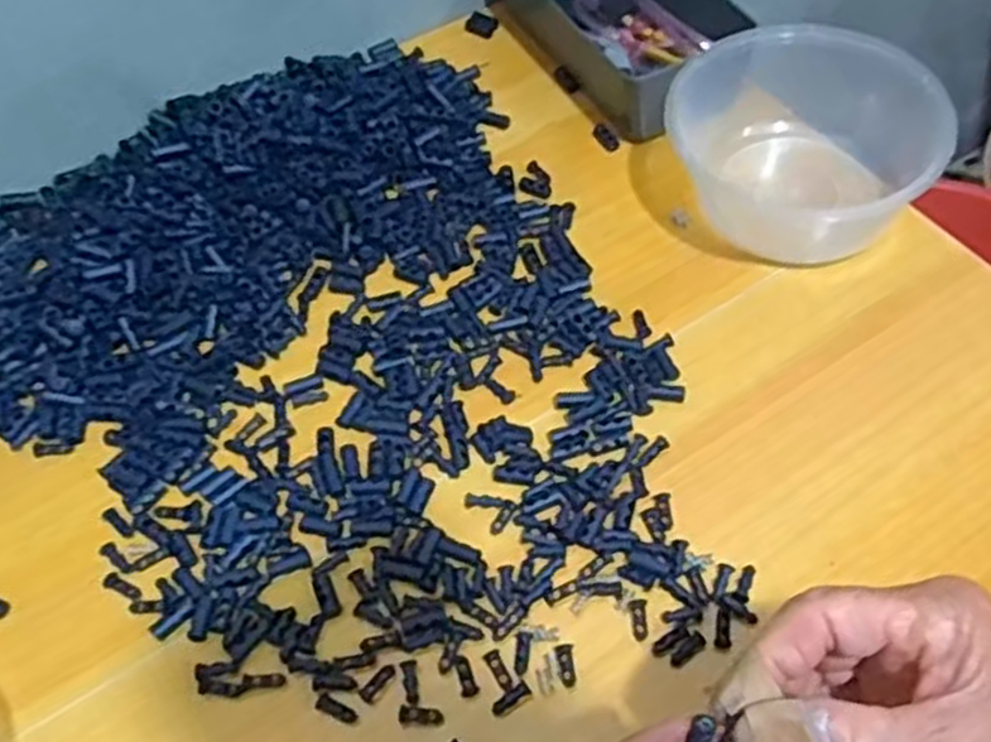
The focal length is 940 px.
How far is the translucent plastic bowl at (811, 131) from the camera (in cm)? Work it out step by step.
Edge pixels: (665, 133), (958, 133)
True span ≈ 16.0 cm
Span in the image = 958 − 665 = 293 px
Distance from the camera = focal length × true span ÷ span in the image = 940 × 16.0 ÷ 293 = 51.3 cm
